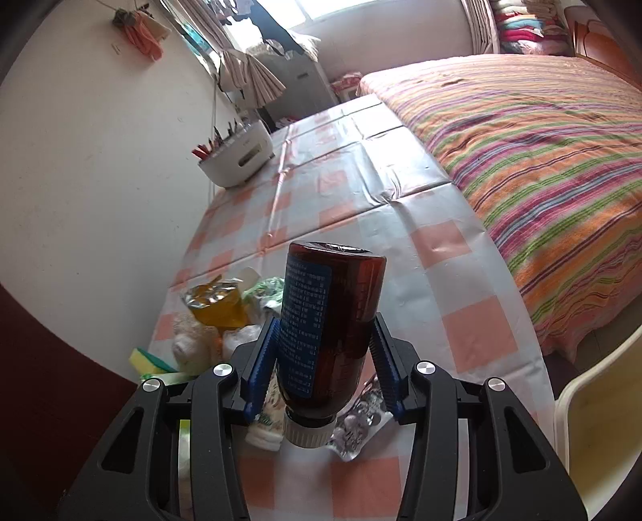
(1) Is the pink-and-white checked tablecloth @ column 461, row 280 more remote from the camera than the white cap @ column 309, row 433?
Solution: Yes.
(2) hey which is further back, pixel column 410, row 122 or the blue label @ column 304, row 328
Solution: Looks like pixel column 410, row 122.
(3) Where along the depth axis is pixel column 208, row 291, counting from the camera in cm?
Solution: Approximately 21.6 centimetres.
(4) Which one is more distant from the lens: pixel column 342, row 386 or pixel column 383, row 439?
Solution: Probably pixel column 383, row 439.
(5) For this image, determine the depth of pixel column 221, row 376. I need it in cm.
Solution: 7.0 centimetres, roughly.
(6) Tell me the distance from the viewpoint to pixel column 287, row 64. I need it in cm.
Solution: Maybe 142.7 centimetres.
(7) how far away is the pink-and-white checked tablecloth @ column 461, row 280 from pixel column 287, row 64
I need it in cm.
Solution: approx 199.6 centimetres
(8) In the actual world, pixel column 134, row 229 is how far from the blue label @ column 304, row 328 in cm?
Solution: I'd say 77.0 centimetres.
